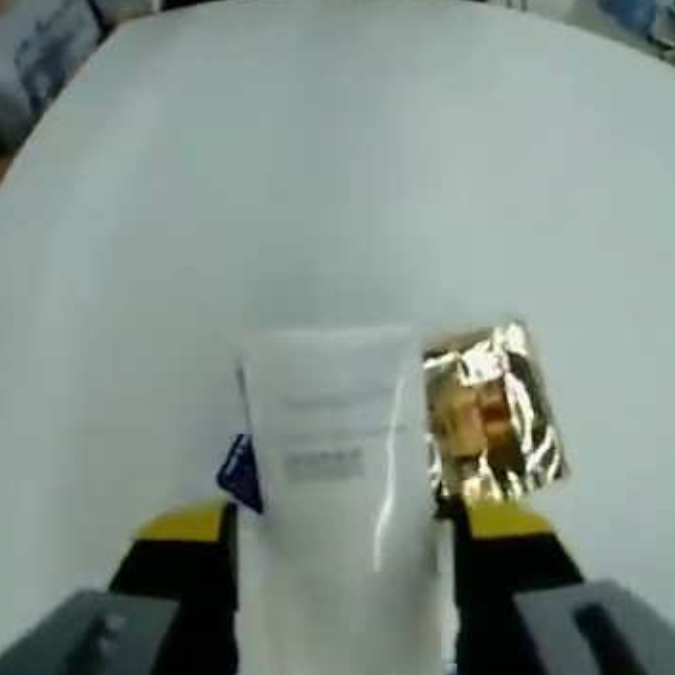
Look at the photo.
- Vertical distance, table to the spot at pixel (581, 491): 0 cm
